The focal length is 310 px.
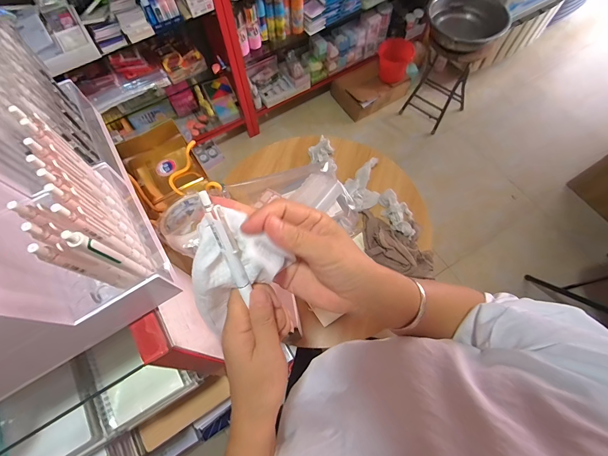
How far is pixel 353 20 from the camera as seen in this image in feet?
5.011

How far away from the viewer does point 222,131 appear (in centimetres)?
164.5

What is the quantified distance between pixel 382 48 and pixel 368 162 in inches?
42.26

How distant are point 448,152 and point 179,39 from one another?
1.416m

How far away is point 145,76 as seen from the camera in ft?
3.981

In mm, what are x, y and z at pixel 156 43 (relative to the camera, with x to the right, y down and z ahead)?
(-604, -755, 1280)

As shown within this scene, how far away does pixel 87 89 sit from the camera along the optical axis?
3.789ft

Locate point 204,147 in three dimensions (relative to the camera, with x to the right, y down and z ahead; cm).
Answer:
(-53.3, -43.0, 166.5)

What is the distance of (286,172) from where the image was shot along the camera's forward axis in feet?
2.698

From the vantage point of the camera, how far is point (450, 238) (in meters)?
1.635

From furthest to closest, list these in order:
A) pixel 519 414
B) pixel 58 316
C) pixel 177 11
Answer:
1. pixel 177 11
2. pixel 58 316
3. pixel 519 414

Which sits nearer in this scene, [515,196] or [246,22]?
[246,22]

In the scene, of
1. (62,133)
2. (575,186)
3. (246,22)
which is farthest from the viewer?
(575,186)

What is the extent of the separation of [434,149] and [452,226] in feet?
1.396

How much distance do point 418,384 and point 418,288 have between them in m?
0.093

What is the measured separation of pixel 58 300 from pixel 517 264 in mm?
1739

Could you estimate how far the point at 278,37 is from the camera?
1.361 metres

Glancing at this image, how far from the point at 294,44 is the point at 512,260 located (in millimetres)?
1512

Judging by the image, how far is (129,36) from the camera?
1.033 m

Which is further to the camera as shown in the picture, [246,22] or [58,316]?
[246,22]

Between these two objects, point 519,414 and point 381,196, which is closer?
point 519,414

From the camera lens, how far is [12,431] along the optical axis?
42.2 centimetres

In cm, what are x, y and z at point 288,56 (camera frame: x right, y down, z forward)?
(-7.4, -84.0, 153.0)
